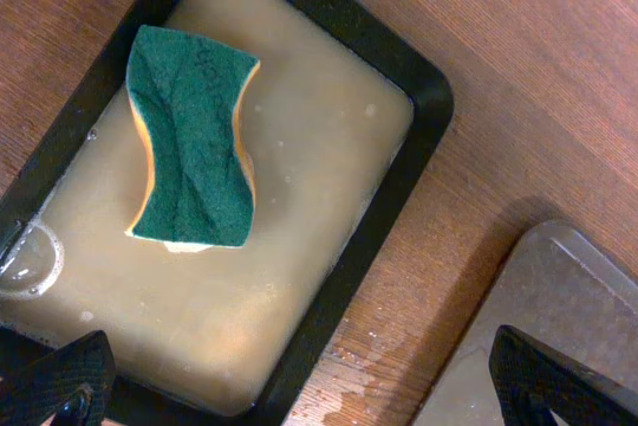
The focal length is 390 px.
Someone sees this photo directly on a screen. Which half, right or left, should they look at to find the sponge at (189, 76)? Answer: left
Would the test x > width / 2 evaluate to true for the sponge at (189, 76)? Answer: no
